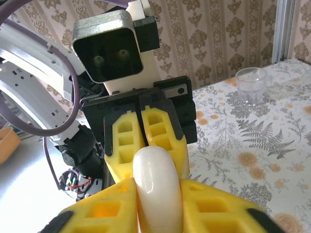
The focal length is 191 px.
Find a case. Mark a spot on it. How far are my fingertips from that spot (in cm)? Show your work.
Where the fingertips would meet: pixel (159, 188), depth ≈ 9.3 cm
Case: pixel (156, 187), depth ≈ 7.5 cm
Forward = object depth − fingertip depth = 7.5 − 9.3 = -1.8 cm
Right of the fingertips ≈ -0.1 cm
Down from the fingertips ≈ -0.7 cm
Straight-line distance = √(forward² + right² + down²) = √((-1.8)² + (-0.1)² + (-0.7)²) = 1.9 cm
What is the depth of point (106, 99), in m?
0.16
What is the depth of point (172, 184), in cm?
7.7
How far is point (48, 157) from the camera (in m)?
0.44
